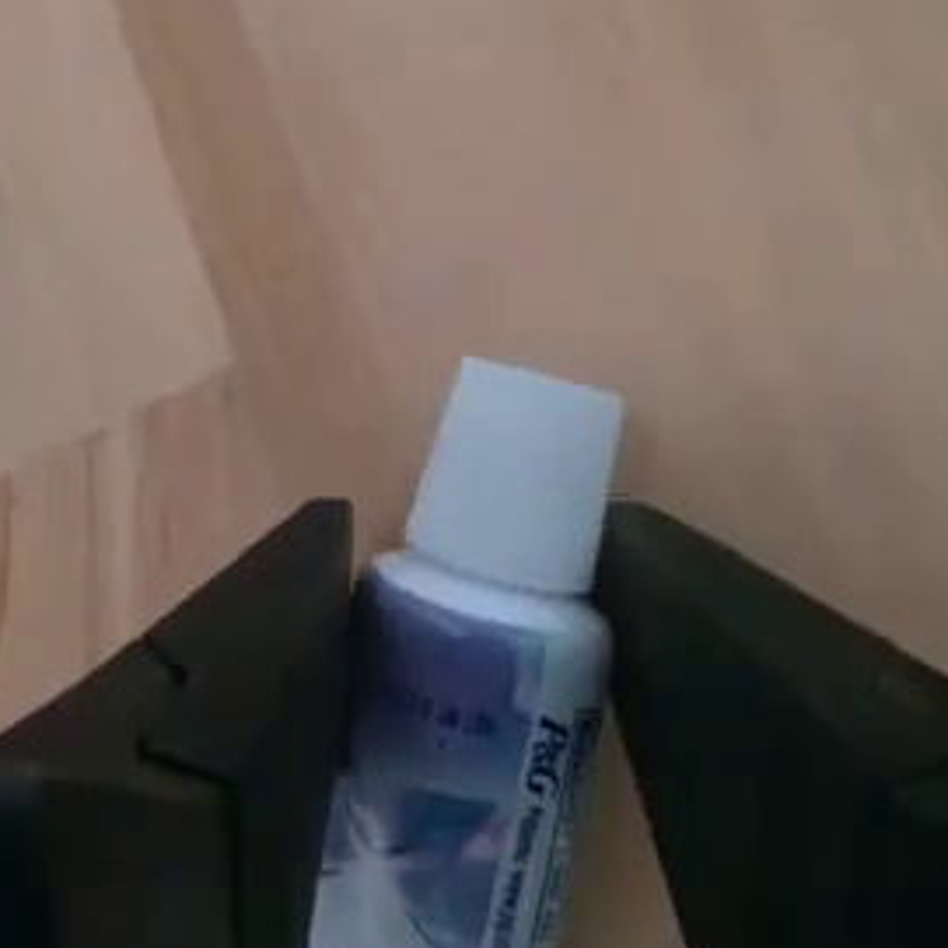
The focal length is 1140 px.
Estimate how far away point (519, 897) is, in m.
0.08
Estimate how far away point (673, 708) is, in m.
0.09
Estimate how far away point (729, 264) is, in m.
0.09
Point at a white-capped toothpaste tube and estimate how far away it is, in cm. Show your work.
Location: (463, 641)
Edge pixels: (356, 659), (605, 696)
Apparent span = sqrt((605 - 356)^2 + (696 - 659)^2) = 252 px
Physical span ≈ 1.9 cm
Depth = focal length * physical span / apparent span = 1140 * 1.9 / 252 = 8.6 cm
